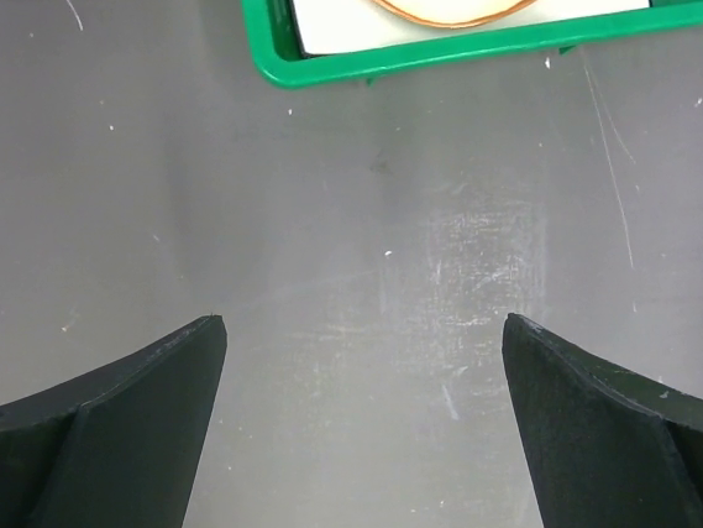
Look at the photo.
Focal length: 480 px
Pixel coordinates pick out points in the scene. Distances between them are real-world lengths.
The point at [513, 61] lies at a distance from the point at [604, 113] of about 7.3 cm.
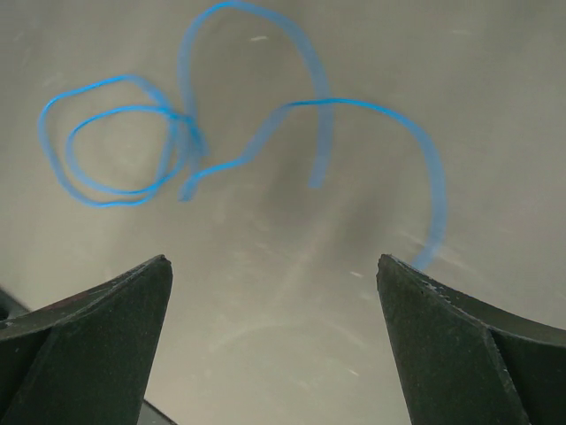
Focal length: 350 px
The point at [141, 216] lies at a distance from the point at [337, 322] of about 16.2 cm.
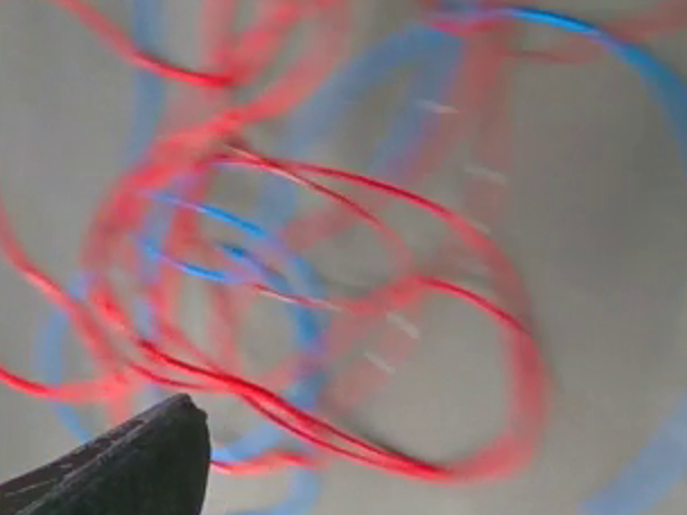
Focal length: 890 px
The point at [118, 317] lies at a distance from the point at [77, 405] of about 4.6 cm.
